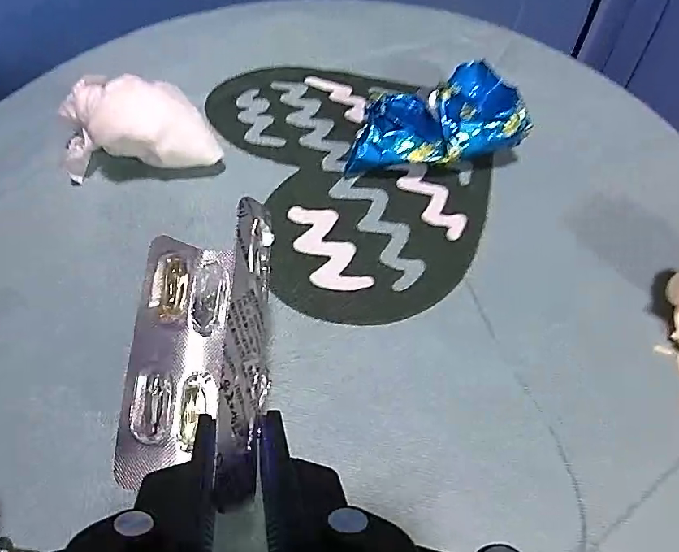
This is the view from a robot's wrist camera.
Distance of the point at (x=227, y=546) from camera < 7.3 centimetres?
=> No
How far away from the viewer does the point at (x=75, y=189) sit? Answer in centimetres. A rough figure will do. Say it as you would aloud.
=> Nineteen centimetres
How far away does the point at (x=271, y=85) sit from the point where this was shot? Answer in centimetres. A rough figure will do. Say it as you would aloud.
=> Twenty-three centimetres
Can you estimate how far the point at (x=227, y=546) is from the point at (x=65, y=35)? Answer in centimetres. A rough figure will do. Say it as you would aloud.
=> Thirty-three centimetres
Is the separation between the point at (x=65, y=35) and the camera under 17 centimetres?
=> No
